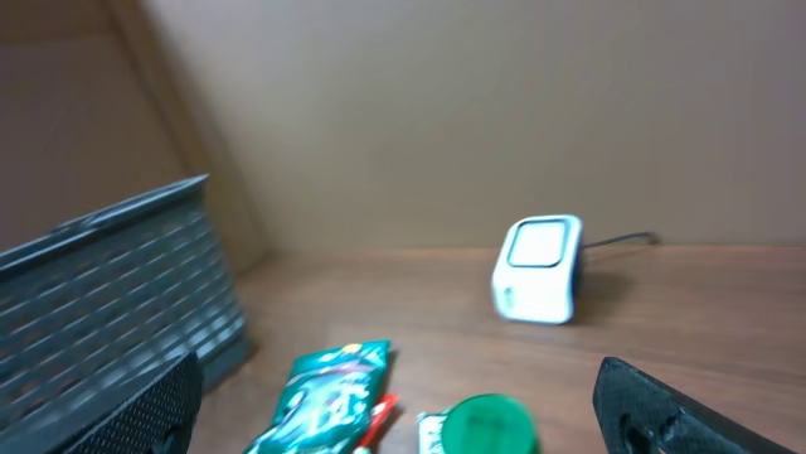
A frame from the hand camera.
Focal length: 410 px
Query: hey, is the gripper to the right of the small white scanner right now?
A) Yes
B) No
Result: B) No
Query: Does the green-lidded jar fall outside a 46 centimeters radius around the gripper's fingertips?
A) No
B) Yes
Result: A) No
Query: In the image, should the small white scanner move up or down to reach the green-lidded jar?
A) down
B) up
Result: A) down
